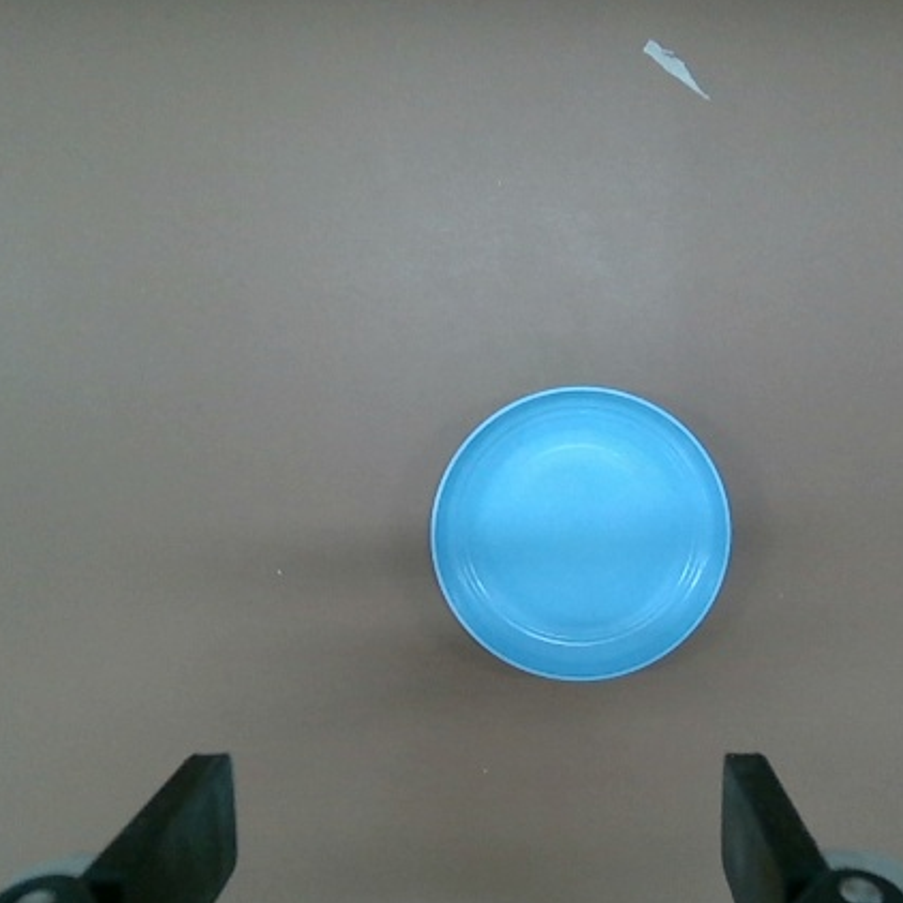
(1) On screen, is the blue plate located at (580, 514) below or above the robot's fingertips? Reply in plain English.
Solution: In the picture, the blue plate located at (580, 514) is above the robot's fingertips.
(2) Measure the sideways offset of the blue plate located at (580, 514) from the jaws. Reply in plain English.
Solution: From here, 4.2 centimetres to the right.
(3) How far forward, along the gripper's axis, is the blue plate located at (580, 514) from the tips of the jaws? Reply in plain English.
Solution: Approx. 40.3 centimetres.
